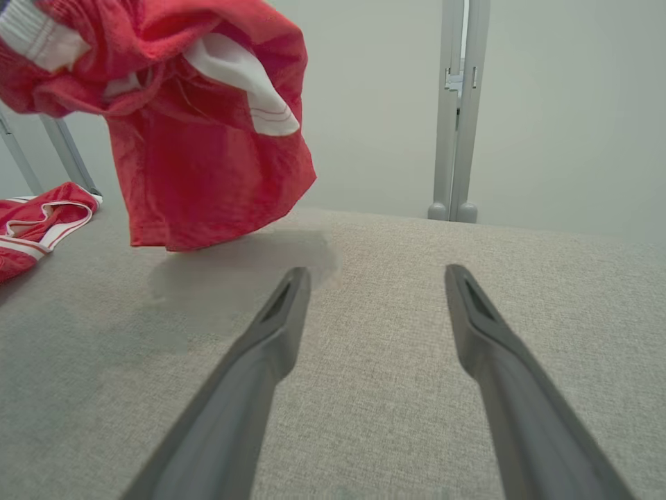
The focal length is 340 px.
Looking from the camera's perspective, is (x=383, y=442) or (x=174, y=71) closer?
(x=383, y=442)

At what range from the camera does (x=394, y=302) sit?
10.32 inches

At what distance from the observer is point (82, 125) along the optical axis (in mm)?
880

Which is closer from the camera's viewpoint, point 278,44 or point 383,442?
point 383,442

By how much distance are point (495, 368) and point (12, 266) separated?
17.01 inches

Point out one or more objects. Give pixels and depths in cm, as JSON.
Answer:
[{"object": "red shorts", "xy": [198, 138], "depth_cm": 27.8}]

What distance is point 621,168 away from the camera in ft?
1.75

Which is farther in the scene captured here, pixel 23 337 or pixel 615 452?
pixel 23 337

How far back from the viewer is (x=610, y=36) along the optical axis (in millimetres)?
456

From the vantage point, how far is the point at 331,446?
6.91 inches

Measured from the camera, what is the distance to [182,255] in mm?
356

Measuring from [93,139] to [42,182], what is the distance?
0.521ft

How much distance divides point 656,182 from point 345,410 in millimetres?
666

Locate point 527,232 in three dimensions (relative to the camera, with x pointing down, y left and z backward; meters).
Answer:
(-0.018, -0.209, -0.349)

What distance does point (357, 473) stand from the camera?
16.3cm

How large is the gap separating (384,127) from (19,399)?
61.4 centimetres

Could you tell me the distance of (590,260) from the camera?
28.7cm

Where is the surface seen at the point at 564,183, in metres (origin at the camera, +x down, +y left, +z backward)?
(-0.121, -0.420, -0.583)
